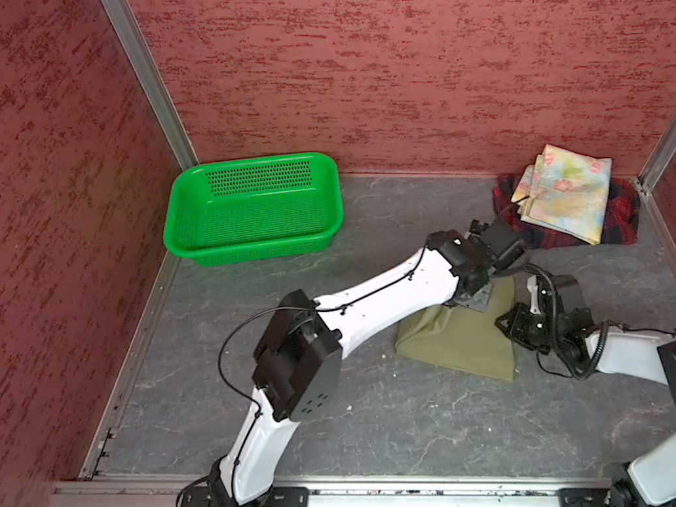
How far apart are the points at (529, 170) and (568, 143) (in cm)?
12.4
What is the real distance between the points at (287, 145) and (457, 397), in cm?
72.5
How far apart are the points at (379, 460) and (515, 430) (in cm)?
24.5
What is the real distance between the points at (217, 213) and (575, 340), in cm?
85.7
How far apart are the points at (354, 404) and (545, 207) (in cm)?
58.2
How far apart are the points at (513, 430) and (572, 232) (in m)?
0.437
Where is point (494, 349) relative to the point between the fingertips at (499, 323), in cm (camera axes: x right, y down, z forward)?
-2.4, 3.5, -6.9
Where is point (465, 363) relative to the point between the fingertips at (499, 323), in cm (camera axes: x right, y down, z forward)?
-7.9, 6.1, -6.9
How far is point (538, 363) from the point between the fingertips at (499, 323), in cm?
13.9
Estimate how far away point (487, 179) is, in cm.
124.4
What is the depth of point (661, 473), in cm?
60.5
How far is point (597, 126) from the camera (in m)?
1.155
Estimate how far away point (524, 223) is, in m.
1.067
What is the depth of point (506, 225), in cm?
68.9
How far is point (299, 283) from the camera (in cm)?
103.8
